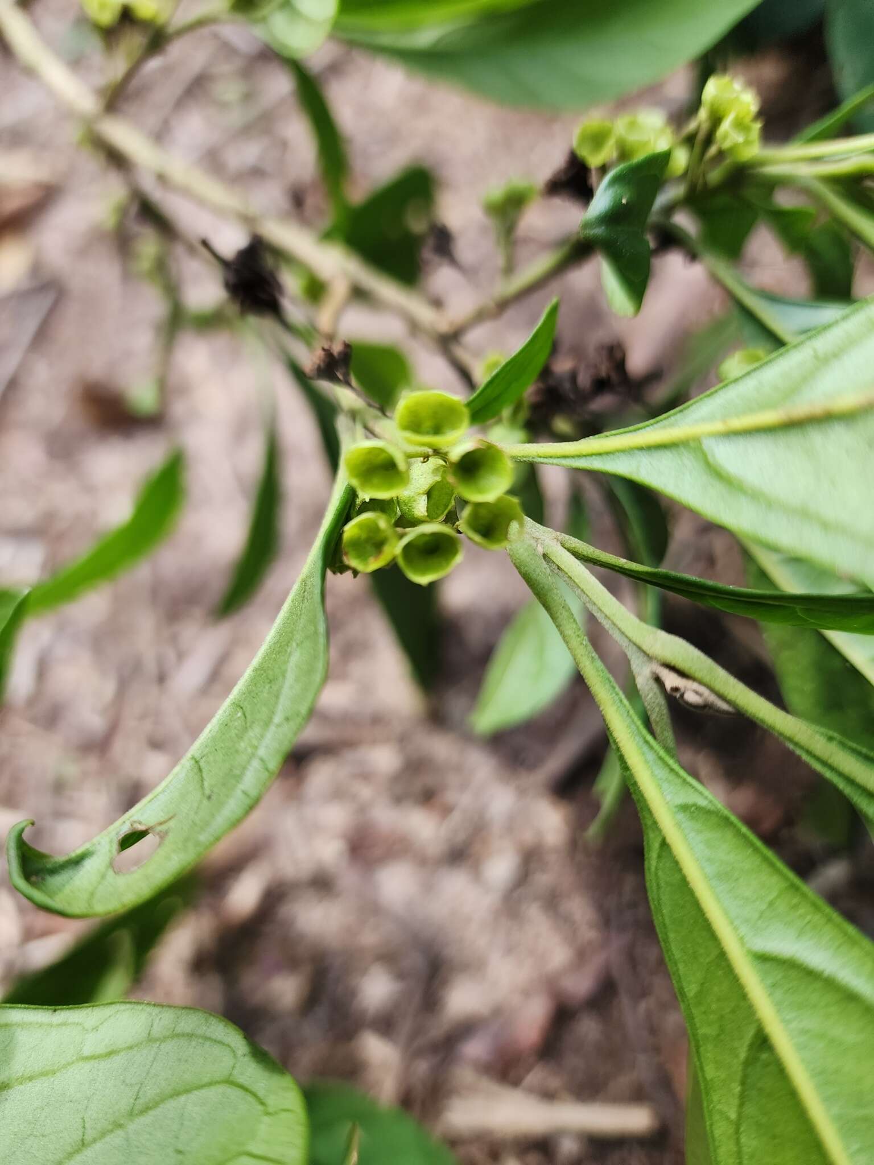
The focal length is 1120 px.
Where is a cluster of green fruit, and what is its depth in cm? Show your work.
Pixel: (427, 492)
Opposite edges: (366, 573), (469, 415)
Apparent size = sqrt((469 - 366)^2 + (573 - 415)^2) = 189 px
Physical size ≈ 1.5 cm
Distance = focal length * physical size / apparent size = 1120 * 1.5 / 189 = 8.9 cm
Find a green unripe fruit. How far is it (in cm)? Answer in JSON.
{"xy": [431, 418], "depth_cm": 9.0}
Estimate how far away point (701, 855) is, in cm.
9.5
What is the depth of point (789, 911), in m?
0.092
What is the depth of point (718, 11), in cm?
12.6
